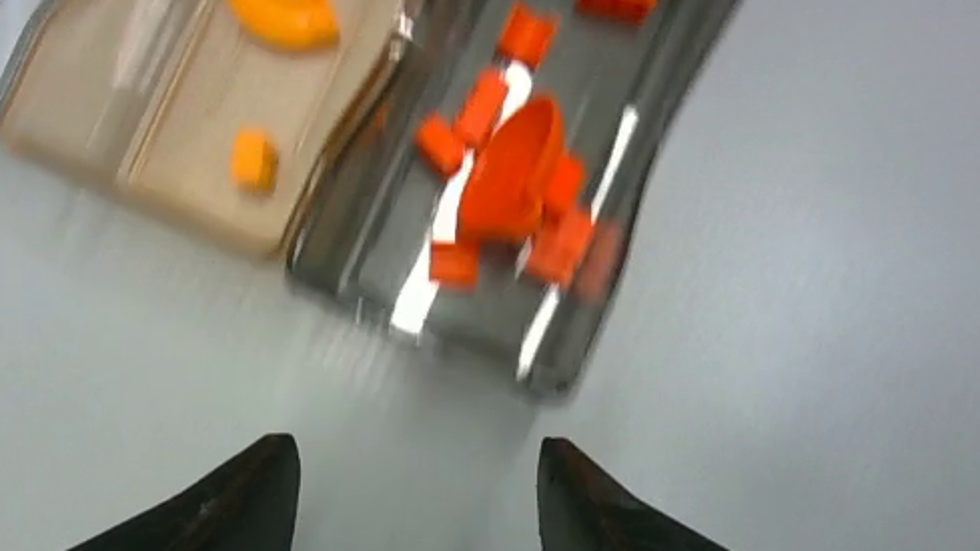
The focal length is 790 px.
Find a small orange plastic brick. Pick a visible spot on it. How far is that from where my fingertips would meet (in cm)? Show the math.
Where the fingertips would meet: at (413, 453), depth ≈ 14.9 cm
Small orange plastic brick: at (526, 41), depth ≈ 25.3 cm
Ahead = object depth - fingertip depth = 25.3 - 14.9 = 10.4 cm
Right of the fingertips ≈ 3.2 cm
Down from the fingertips ≈ -12.2 cm
Straight-line distance = √(ahead² + right² + down²) = √(10.4² + 3.2² + (-12.2)²) = 16.3 cm
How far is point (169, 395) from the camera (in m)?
0.257
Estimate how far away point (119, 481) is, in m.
0.257
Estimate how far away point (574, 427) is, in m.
0.261
